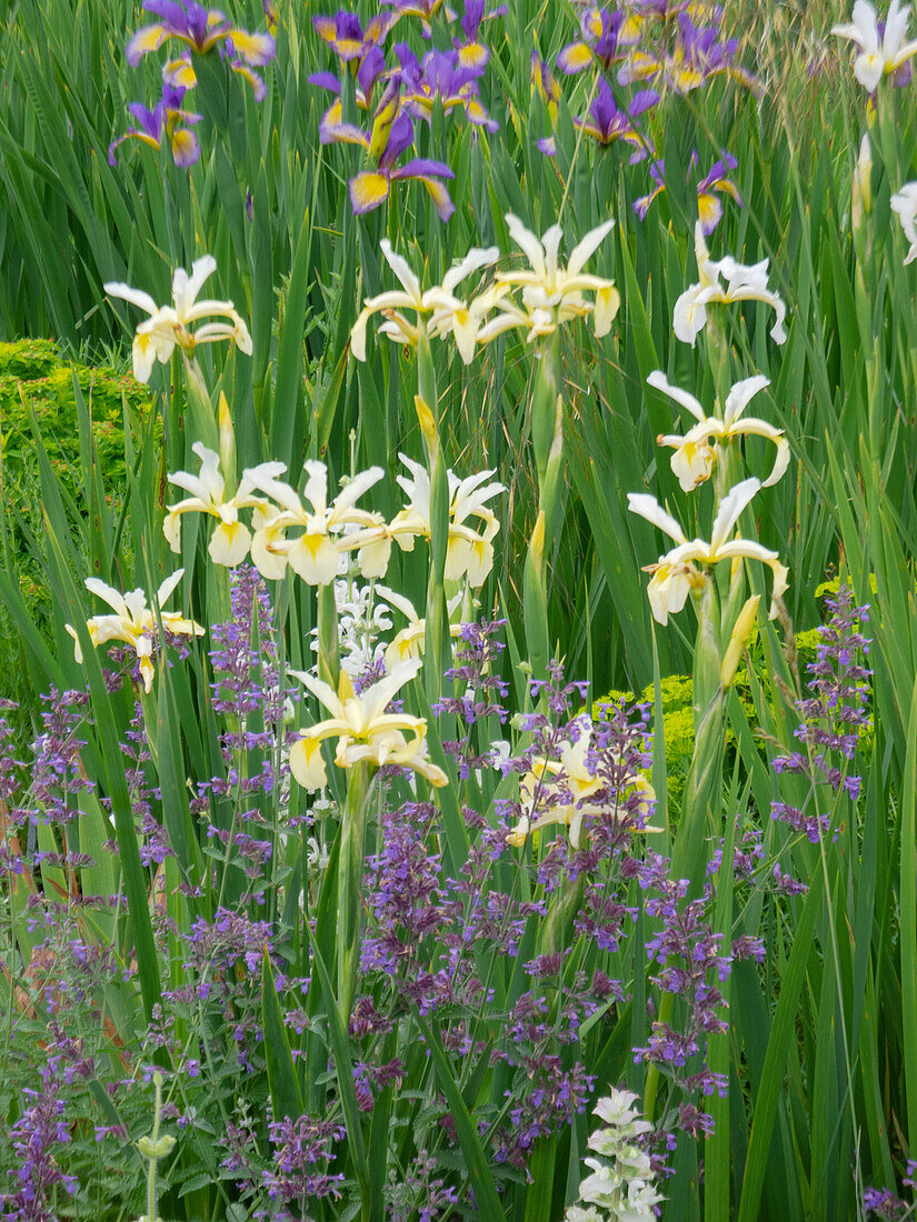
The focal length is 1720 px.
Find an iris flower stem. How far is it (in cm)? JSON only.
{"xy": [698, 780], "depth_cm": 106.3}
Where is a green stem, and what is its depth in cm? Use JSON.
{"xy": [350, 888], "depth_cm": 103.4}
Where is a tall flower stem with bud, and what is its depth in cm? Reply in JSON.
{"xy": [437, 517], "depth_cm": 121.3}
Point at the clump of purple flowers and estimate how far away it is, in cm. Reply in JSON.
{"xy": [829, 717], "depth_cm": 114.0}
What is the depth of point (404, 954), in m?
1.036
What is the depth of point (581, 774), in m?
1.086
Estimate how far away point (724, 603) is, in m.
1.116
